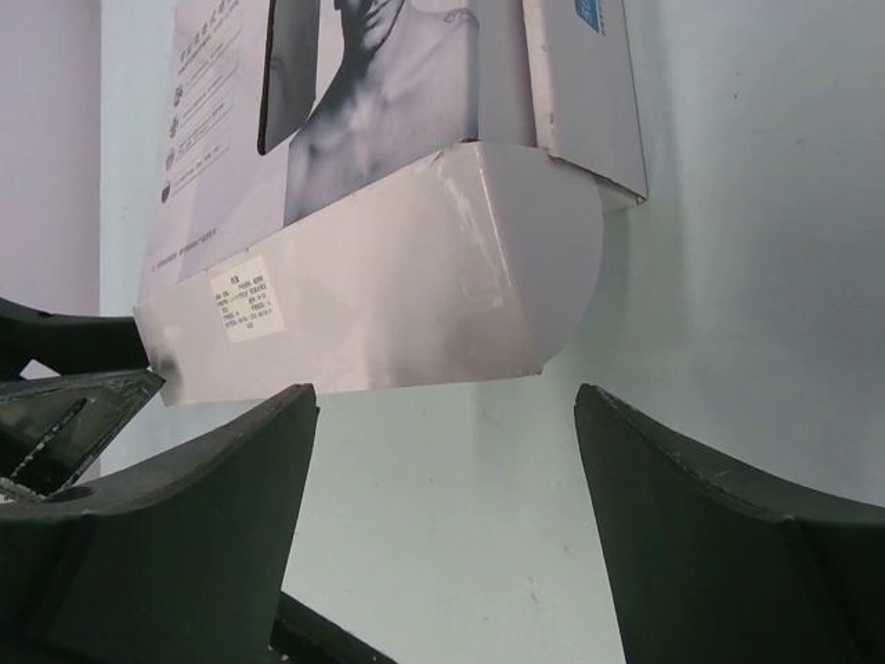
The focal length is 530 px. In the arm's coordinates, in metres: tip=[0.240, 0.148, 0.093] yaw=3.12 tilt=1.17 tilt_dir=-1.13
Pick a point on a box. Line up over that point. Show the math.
Box: pixel (419, 201)
Going straight down, the gripper lands at: (601, 396)
Offset right in the image ≈ 0.004 m
Offset up in the image ≈ 0.054 m
Image right, in the arm's axes = (cos(yaw), sin(yaw)) = (cos(3.12), sin(3.12)) = (-1.000, 0.022)
Image up, in the arm's axes = (-sin(yaw), cos(yaw)) = (-0.022, -1.000)
Move = offset right × image right + offset up × image up = 0.004 × (-1.000, 0.022) + 0.054 × (-0.022, -1.000) = (-0.005, -0.054) m
Goal = tip + move = (0.240, 0.148) + (-0.005, -0.054) = (0.235, 0.094) m
Length of the move = √((-0.005)² + (-0.054)²) = 0.054 m
Lined up before moving (within 0.02 m)? 0.054 ≥ 0.02, so no
